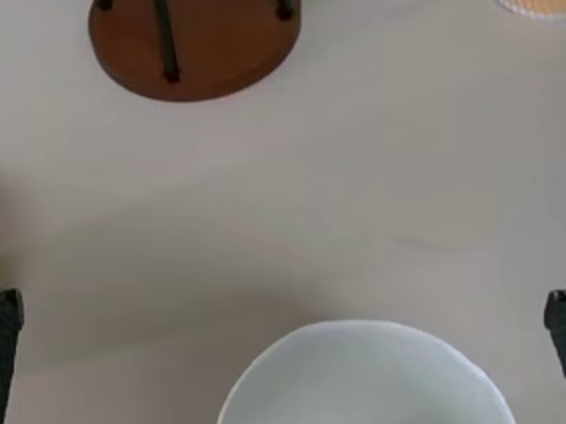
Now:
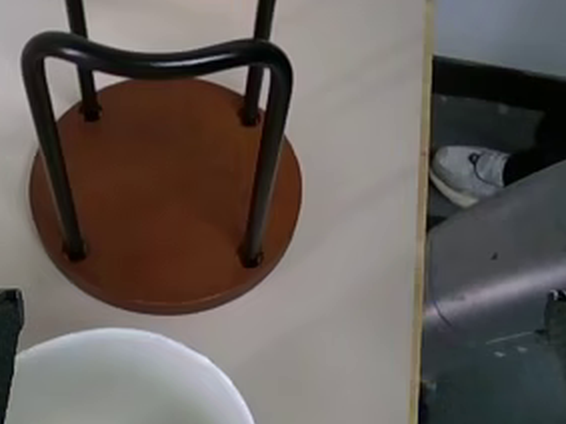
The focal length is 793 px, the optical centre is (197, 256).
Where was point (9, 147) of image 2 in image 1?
[306, 152]
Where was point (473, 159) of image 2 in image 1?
out of view
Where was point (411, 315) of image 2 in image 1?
out of view
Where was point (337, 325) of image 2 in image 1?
out of view
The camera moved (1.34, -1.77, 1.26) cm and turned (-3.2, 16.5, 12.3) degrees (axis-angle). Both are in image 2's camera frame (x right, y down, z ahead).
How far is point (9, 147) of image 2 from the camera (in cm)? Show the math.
Match in image 1: (306, 152)
Lens distortion: small
With the camera's turn undone = (306, 152) rotated by (3.2, -16.5, -12.3) degrees = (48, 109)
Parallax in x = 48 - 9 = 39 px
Pixels from centre = 48 - 197 = -149 px
Depth = (focal length · move right - pixels from centre · move ahead) / parallax = (793 · 1.34 - (-149) · 1.26) / 39 = (1062.62 - (-187.74)) / 39 = 1250.36 / 39 = 32.1 cm
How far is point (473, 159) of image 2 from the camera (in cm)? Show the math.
Match in image 1: out of view, so can't triangulate
Depth by eye ≈ 108.9 cm
